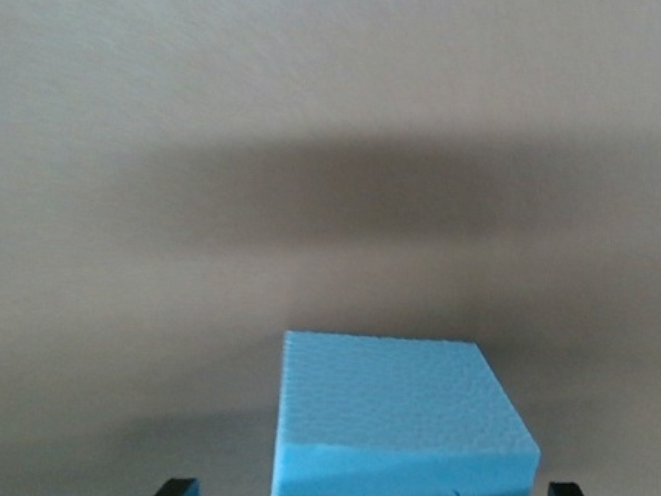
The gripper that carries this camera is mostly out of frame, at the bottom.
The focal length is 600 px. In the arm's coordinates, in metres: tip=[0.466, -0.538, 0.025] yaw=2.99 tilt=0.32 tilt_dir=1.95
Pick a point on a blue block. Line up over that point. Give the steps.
Blue block: at (399, 486)
Where the gripper would land: (375, 494)
Error right in the image ≈ 0.003 m
Error up in the image ≈ 0.027 m
Image right, in the arm's axes = (cos(yaw), sin(yaw)) = (cos(2.99), sin(2.99)) = (-0.989, 0.151)
Image up, in the arm's axes = (-sin(yaw), cos(yaw)) = (-0.151, -0.989)
Move = error right × image right + error up × image up = 0.003 × (-0.989, 0.151) + 0.027 × (-0.151, -0.989) = (-0.007, -0.026) m
Target = tip + move = (0.466, -0.538) + (-0.007, -0.026) = (0.459, -0.564) m
Length of the move = √((-0.007)² + (-0.026)²) = 0.027 m
Lined up before moving (within 0.02 m)? 0.027 ≥ 0.02, so no
